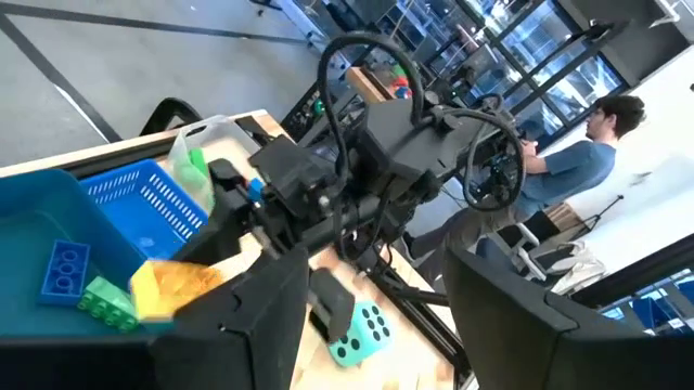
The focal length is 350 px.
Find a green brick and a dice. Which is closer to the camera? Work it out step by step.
Green brick: at (106, 303), depth ≈ 36.1 cm
Dice: at (367, 337), depth ≈ 53.5 cm
Depths: 36.1 < 53.5
Closer to the camera: green brick
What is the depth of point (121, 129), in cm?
164.5
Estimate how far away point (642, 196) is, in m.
3.681
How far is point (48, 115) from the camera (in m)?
1.424
